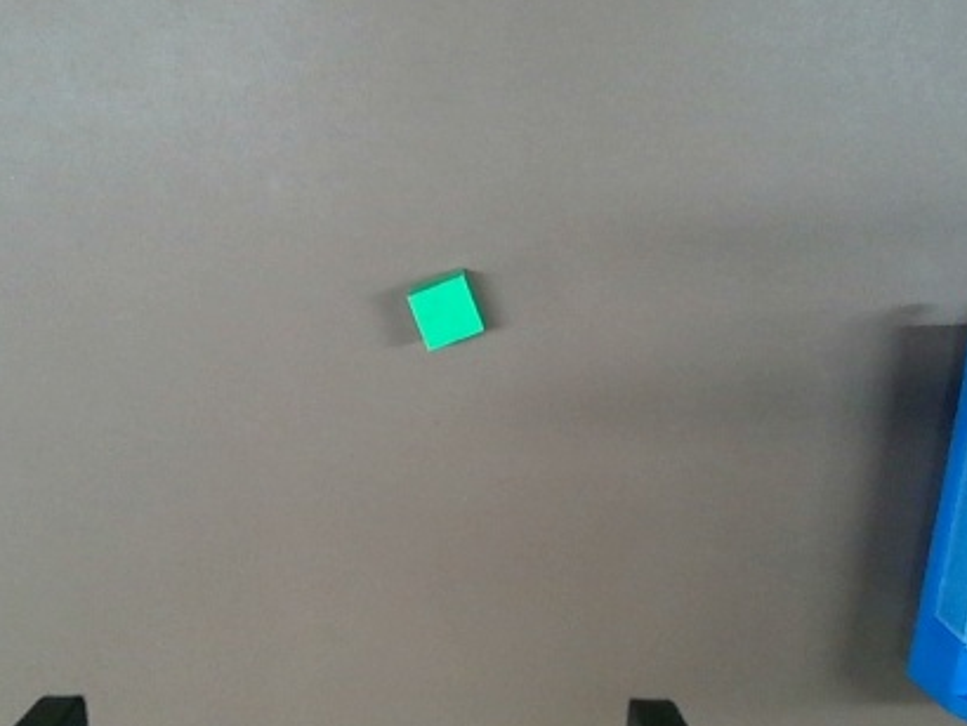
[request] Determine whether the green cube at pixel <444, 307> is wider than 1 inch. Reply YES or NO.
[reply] YES
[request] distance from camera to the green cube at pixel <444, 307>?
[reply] About 21.5 inches.
